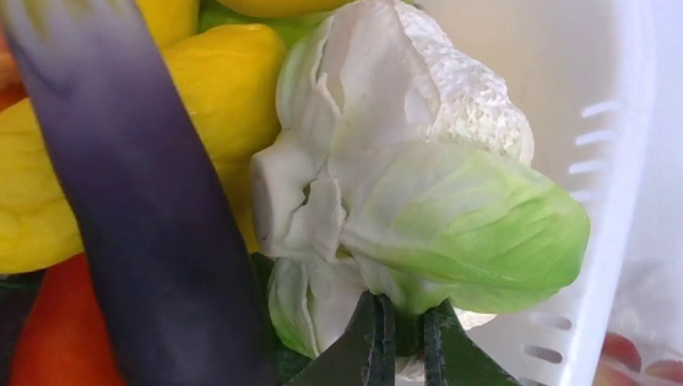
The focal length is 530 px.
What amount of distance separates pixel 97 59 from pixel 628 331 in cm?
35.5

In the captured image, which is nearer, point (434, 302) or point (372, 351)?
point (372, 351)

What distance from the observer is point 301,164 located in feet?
0.469

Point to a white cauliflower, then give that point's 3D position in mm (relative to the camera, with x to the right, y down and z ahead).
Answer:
(407,172), at (14, -4, 117)

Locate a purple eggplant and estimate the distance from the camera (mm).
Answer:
[125,221], 144 mm

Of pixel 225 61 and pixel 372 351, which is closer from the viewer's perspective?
pixel 372 351

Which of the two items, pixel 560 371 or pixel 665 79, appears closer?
pixel 560 371

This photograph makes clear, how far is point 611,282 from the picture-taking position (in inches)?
6.92

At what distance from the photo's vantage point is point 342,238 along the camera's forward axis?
12.5 cm

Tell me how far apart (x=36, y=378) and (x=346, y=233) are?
120mm

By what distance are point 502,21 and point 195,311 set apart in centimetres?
17.6

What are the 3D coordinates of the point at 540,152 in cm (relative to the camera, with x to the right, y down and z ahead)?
(7.9, -1.6, 20.6)

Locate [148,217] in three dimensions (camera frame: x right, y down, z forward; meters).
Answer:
(-0.049, 0.007, 0.145)

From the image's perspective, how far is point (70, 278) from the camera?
0.590 ft

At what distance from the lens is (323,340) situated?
14.0 centimetres

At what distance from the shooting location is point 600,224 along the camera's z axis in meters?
0.177

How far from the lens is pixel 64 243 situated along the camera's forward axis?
167mm

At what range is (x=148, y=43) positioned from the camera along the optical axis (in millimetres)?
149

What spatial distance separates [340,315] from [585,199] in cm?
10.0
